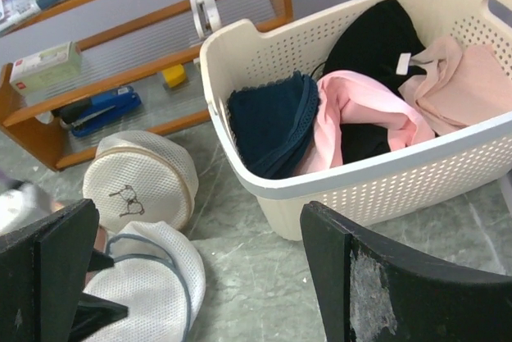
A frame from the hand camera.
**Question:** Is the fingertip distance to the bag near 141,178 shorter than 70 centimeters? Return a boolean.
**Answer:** true

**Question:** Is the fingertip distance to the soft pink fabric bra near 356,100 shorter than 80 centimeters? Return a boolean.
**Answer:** true

